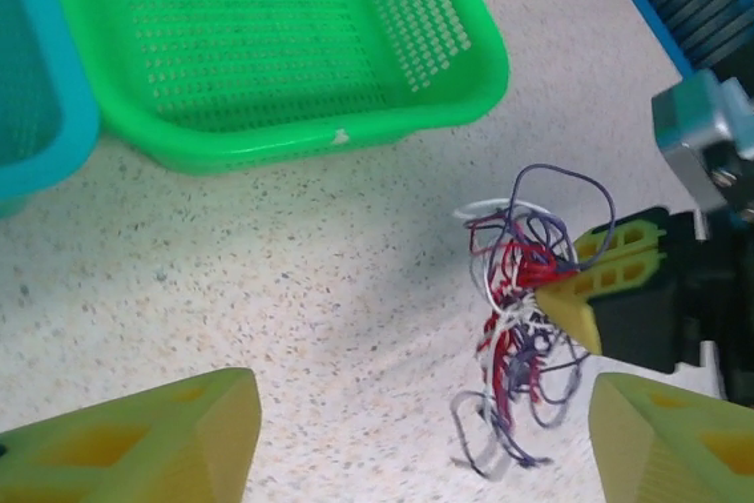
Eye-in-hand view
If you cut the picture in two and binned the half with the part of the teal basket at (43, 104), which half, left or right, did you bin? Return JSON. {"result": "left"}
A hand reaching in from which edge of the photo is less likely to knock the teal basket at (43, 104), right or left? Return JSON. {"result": "right"}
